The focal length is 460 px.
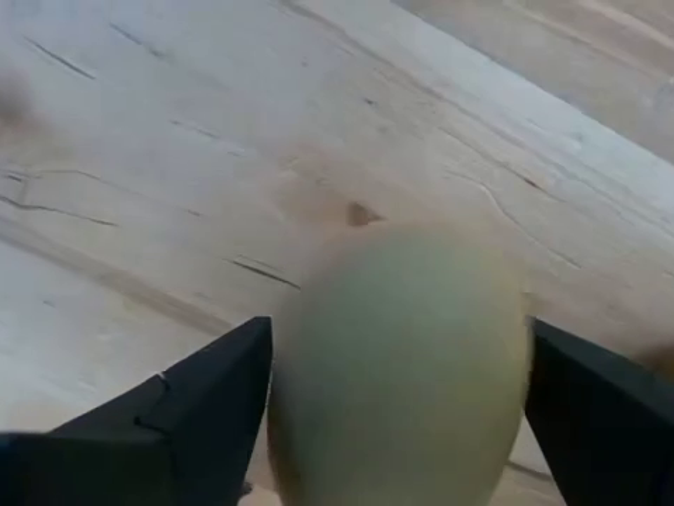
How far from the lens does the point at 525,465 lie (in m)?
0.130

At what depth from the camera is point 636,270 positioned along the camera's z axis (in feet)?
0.375

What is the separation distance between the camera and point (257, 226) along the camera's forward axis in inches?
4.55

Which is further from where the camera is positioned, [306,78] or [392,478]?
[306,78]

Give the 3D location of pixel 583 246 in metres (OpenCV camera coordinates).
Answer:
(0.063, -0.002, 0.113)

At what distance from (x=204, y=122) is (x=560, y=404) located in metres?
0.098

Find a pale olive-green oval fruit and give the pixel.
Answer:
[400,367]

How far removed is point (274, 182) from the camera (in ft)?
0.370

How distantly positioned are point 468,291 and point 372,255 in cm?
1.9

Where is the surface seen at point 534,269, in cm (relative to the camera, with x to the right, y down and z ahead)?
(5.1, 0.4, 11.5)

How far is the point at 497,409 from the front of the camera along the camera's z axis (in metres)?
0.084

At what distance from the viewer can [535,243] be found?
114 mm

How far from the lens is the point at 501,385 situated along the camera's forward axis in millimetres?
85

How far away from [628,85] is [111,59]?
121 mm

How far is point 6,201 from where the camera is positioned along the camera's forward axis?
11.7 centimetres

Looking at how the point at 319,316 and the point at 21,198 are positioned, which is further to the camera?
the point at 21,198

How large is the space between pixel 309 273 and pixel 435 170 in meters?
0.041
